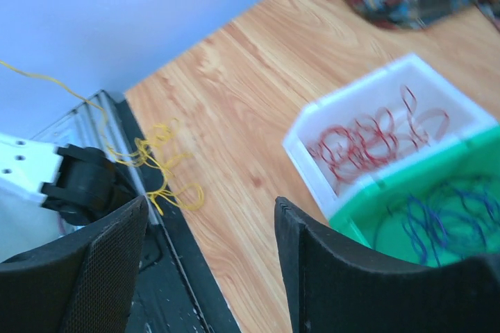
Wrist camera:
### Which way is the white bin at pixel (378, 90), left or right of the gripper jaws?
right

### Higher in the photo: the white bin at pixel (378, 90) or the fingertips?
the white bin at pixel (378, 90)

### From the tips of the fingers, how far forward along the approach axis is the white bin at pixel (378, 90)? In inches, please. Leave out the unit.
8.6

